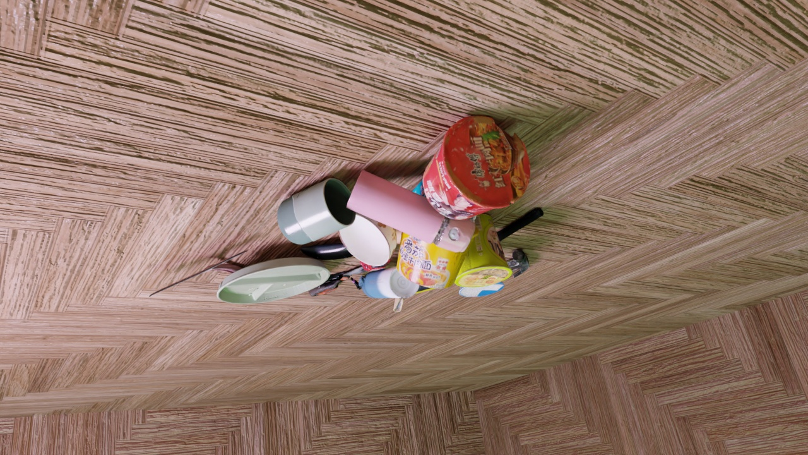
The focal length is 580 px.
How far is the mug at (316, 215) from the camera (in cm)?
94.4
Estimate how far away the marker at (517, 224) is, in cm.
119.3
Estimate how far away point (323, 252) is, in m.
1.132
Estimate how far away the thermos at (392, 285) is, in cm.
121.5
